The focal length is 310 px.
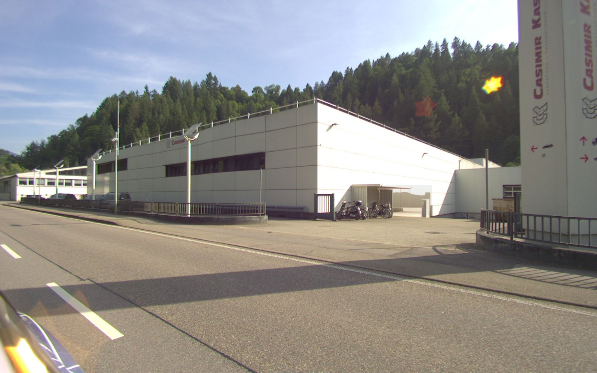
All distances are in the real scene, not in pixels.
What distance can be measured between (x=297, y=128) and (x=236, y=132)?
233 inches

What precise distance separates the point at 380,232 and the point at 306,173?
353 inches

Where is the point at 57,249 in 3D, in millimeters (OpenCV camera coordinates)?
(-6205, 1642, 8153)

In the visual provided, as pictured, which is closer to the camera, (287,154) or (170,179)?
(287,154)

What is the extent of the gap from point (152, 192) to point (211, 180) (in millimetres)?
11762

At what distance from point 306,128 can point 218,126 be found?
913cm

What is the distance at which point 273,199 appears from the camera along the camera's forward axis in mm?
21698

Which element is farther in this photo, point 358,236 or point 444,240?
point 358,236

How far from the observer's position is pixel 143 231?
11658 mm

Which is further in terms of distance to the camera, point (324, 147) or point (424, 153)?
point (424, 153)

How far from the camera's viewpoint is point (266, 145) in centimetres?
2231

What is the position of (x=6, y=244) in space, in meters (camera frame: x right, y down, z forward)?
(-8.46, 1.69, 9.14)

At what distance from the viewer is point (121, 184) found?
38921mm

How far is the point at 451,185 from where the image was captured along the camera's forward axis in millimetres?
42061

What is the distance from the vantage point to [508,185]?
40.1 meters

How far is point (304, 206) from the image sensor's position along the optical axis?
65.1 ft

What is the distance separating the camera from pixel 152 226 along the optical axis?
13.1 m

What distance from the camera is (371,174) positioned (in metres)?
24.6

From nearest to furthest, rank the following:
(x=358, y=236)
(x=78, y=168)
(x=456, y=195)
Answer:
1. (x=358, y=236)
2. (x=456, y=195)
3. (x=78, y=168)

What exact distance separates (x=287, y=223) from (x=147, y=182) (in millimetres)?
24675

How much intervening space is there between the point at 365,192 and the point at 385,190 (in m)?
4.18

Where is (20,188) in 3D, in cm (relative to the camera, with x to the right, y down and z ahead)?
(-4583, 57, 5207)

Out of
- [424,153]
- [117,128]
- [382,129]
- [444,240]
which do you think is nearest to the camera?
[444,240]
